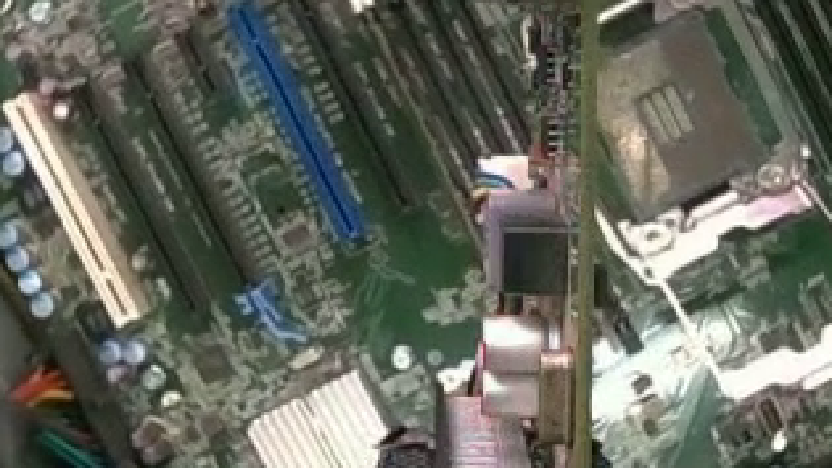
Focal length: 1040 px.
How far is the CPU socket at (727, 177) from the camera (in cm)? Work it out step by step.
Actual size ~ 7.5 cm
Edge pixels: (609, 242), (800, 139)
Apparent size = sqrt((800 - 609)**2 + (242 - 139)**2) = 217 px
Depth = focal length * actual size / apparent size = 1040 * 7.5 / 217 = 35.9 cm
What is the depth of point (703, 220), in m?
0.358
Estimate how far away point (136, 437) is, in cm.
36.1
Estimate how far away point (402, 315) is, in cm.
36.7
